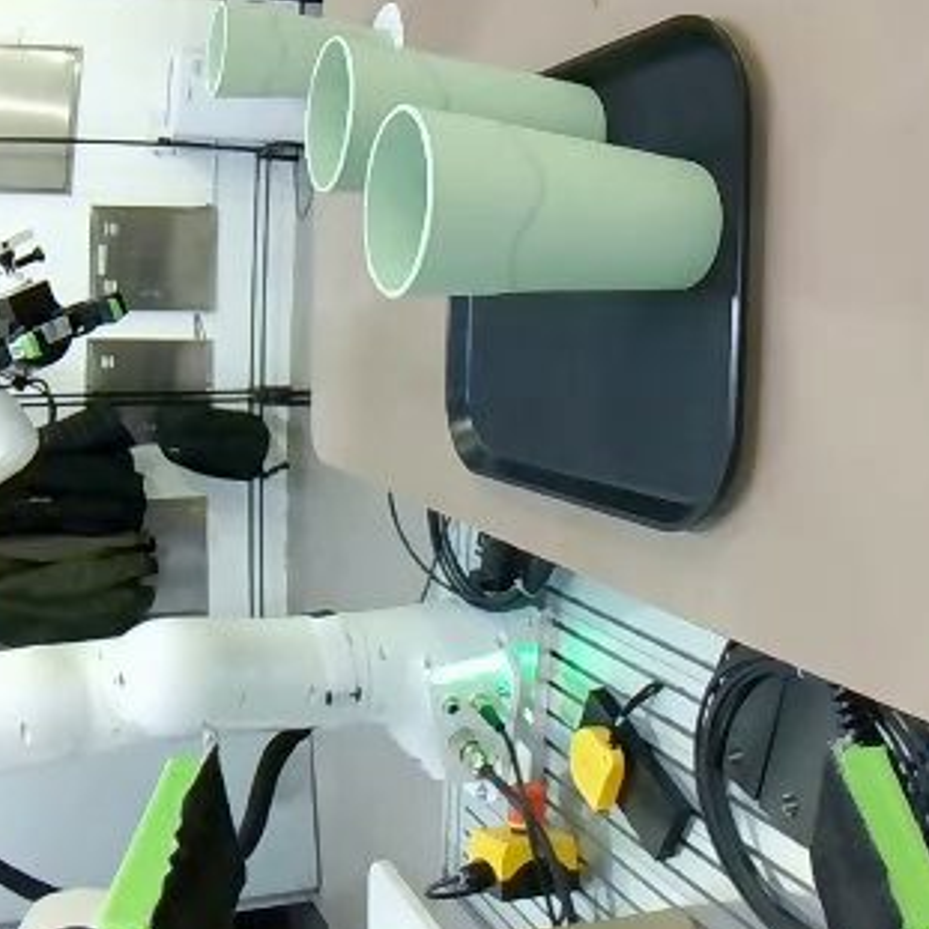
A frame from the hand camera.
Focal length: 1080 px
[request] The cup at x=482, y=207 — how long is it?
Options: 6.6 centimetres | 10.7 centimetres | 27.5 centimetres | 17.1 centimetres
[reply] 17.1 centimetres
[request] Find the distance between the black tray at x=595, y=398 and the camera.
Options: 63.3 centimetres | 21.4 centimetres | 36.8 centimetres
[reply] 63.3 centimetres
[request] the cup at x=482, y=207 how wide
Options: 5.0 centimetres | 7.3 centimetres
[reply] 7.3 centimetres
